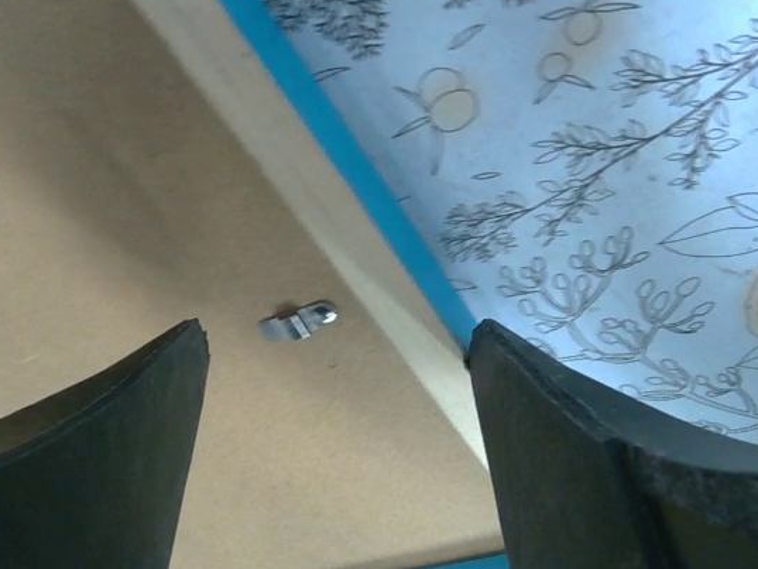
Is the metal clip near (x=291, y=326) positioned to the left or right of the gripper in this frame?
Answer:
left
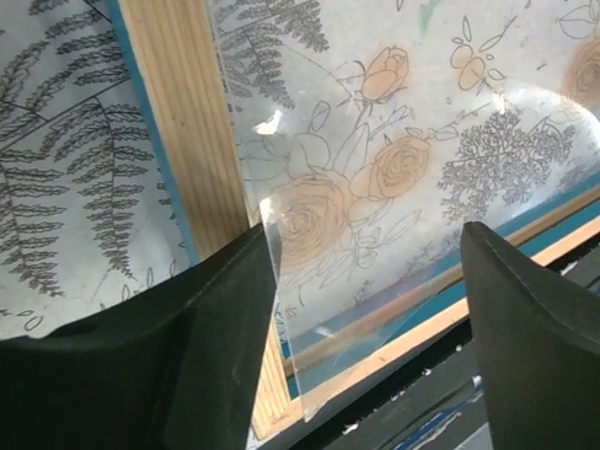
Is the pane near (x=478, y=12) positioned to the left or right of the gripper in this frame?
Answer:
right
